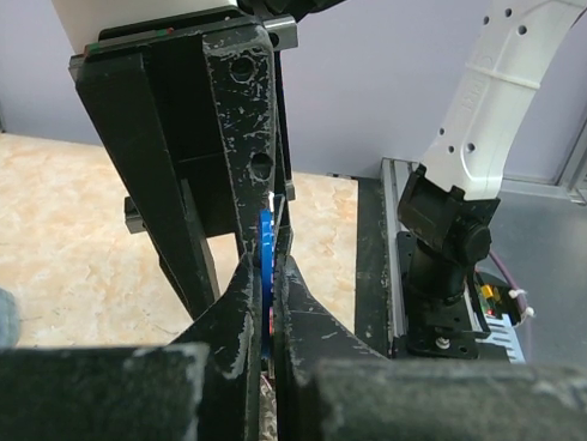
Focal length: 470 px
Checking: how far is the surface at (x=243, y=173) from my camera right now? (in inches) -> 6.2 in
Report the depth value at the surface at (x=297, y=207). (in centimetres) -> 67.6 cm
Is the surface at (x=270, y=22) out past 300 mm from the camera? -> nope
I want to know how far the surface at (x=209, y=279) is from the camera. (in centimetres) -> 16.4 cm
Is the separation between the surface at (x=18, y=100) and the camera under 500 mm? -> nope
